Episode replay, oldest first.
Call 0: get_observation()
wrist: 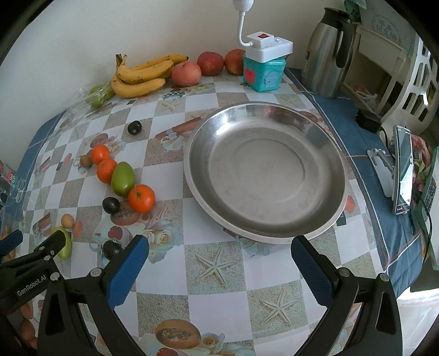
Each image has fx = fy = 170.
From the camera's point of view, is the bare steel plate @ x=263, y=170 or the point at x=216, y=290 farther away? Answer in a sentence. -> In this photo, of the point at x=216, y=290 and the bare steel plate @ x=263, y=170, the more distant one is the bare steel plate @ x=263, y=170.
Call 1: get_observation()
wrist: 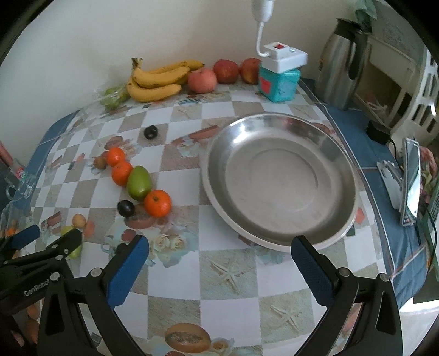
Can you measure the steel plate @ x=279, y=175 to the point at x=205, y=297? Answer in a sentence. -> The Euclidean distance from the steel plate @ x=279, y=175 to the point at x=205, y=297 measures 196 millimeters.
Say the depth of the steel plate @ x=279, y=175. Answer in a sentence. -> The steel plate @ x=279, y=175 appears at a camera distance of 241 millimeters.
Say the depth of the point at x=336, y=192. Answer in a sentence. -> The distance from the camera to the point at x=336, y=192 is 215 millimeters.
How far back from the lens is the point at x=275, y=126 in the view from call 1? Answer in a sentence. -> The range from the camera to the point at x=275, y=126 in the view from call 1 is 275 millimeters.
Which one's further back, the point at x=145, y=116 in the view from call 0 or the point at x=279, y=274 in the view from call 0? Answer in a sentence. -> Measured from the camera, the farther of the point at x=145, y=116 in the view from call 0 and the point at x=279, y=274 in the view from call 0 is the point at x=145, y=116 in the view from call 0.
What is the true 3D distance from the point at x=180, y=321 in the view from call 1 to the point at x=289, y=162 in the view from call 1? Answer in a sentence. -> Taking depth into account, the point at x=180, y=321 in the view from call 1 and the point at x=289, y=162 in the view from call 1 are 274 millimeters apart.
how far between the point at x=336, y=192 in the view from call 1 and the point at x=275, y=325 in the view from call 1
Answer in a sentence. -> The real-world distance between the point at x=336, y=192 in the view from call 1 and the point at x=275, y=325 in the view from call 1 is approximately 207 millimeters.
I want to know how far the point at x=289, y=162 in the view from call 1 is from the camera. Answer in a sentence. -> The depth at the point at x=289, y=162 in the view from call 1 is 252 millimeters.
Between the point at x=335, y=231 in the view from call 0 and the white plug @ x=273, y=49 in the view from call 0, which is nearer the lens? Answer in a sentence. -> Weighing the white plug @ x=273, y=49 in the view from call 0 against the point at x=335, y=231 in the view from call 0 for camera distance, the nearer is the point at x=335, y=231 in the view from call 0.
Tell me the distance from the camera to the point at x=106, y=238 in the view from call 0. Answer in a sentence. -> The depth at the point at x=106, y=238 in the view from call 0 is 192 millimeters.
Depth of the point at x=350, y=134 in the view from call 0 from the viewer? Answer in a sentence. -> In camera coordinates, the point at x=350, y=134 in the view from call 0 has a depth of 275 millimeters.
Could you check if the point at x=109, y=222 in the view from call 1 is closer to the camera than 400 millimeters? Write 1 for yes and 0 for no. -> 1
